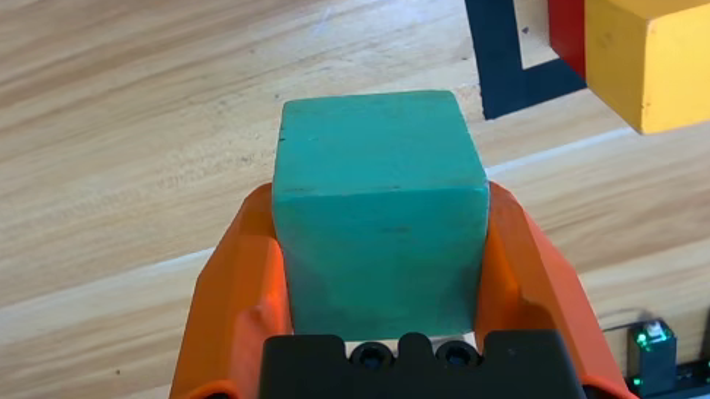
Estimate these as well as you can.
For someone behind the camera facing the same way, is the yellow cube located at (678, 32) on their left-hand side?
no
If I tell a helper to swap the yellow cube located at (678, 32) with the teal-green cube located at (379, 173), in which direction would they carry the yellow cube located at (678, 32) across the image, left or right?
left
